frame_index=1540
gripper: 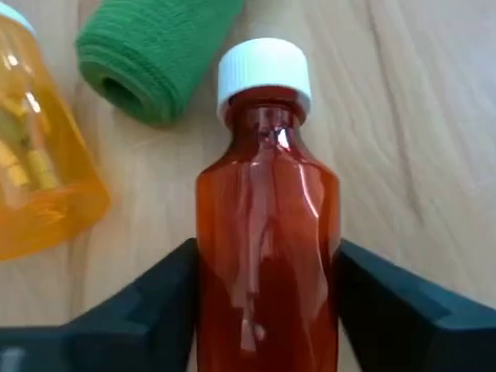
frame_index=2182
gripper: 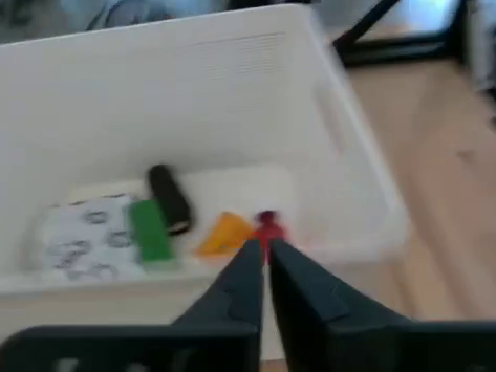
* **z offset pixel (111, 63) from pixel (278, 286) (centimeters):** 25
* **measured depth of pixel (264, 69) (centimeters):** 35
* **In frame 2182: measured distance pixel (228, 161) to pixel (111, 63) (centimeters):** 17
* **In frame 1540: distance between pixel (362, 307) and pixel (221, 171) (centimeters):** 5
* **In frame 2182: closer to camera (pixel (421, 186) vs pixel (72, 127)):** pixel (72, 127)
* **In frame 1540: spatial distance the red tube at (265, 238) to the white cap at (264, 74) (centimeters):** 5
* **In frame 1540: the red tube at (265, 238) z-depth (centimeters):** 8
